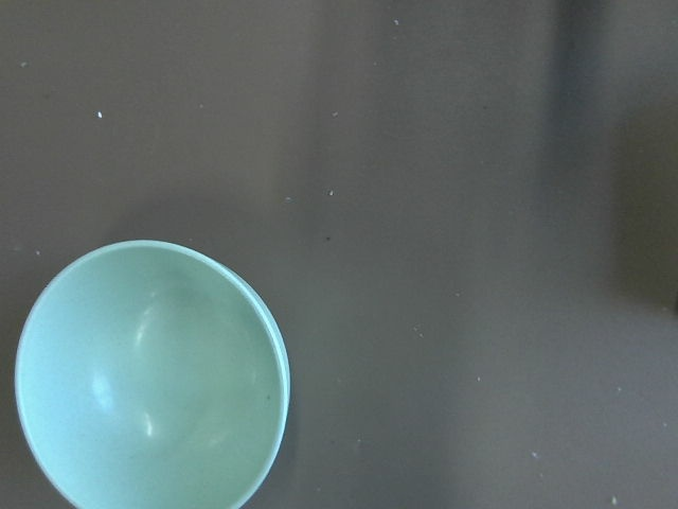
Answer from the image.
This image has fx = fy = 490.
1. What is the distance between the camera and the spot at pixel (227,459)?
A. 46 centimeters
B. 25 centimeters
B. 25 centimeters
2. How far apart, point to point, are the spot at pixel (227,459) and the spot at pixel (626,315)?
A. 44 centimeters
B. 21 centimeters
B. 21 centimeters
3. Distance, the spot at pixel (256,37) to the spot at pixel (237,438)?
A. 46 centimeters
B. 22 centimeters
C. 10 centimeters
B. 22 centimeters
4. How far from the camera would you say the spot at pixel (626,315) is?
A. 24 centimeters
B. 13 centimeters
A. 24 centimeters
5. The spot at pixel (136,478) and the spot at pixel (594,159): distance?
A. 45 centimeters
B. 28 centimeters
B. 28 centimeters
6. Depth reading at the spot at pixel (136,478)?
A. 43 centimeters
B. 26 centimeters
B. 26 centimeters
7. What's the depth to the spot at pixel (594,159)?
A. 24 centimeters
B. 15 centimeters
C. 67 centimeters
D. 40 centimeters
A. 24 centimeters
